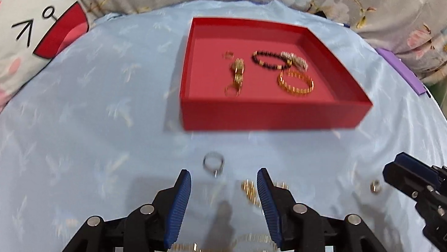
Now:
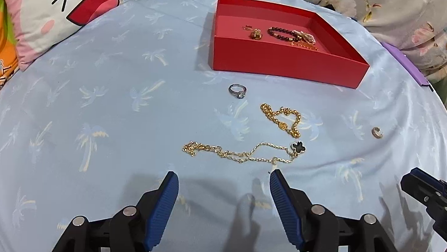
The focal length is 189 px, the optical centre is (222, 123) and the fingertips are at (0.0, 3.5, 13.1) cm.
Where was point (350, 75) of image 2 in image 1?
[350, 118]
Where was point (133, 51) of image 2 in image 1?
[97, 101]
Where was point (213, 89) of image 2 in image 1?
[184, 165]
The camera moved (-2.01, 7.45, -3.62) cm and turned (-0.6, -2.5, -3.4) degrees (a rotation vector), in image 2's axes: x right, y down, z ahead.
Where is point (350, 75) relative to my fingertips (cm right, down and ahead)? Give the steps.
Same point in image 1: (350, 118)
Lens distortion: too large to triangulate
Estimated depth ≈ 23.4 cm
Right of the camera ≈ 19.5 cm
Down from the camera ≈ -7.4 cm
Offset = (right, down, depth) - fingertips = (19.5, -7.4, 23.4) - (0.0, 3.5, 13.1) = (19.5, -10.9, 10.3) cm
Would closing now pinch that exact spot? no
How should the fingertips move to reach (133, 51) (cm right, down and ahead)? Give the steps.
Same point in image 1: (97, 101)
Lens distortion: too large to triangulate
Estimated depth ≈ 26.5 cm
Right of the camera ≈ -14.5 cm
Down from the camera ≈ -11.6 cm
Offset = (right, down, depth) - fingertips = (-14.5, -11.6, 26.5) - (0.0, 3.5, 13.1) = (-14.5, -15.1, 13.4) cm
Would closing now pinch that exact spot? no
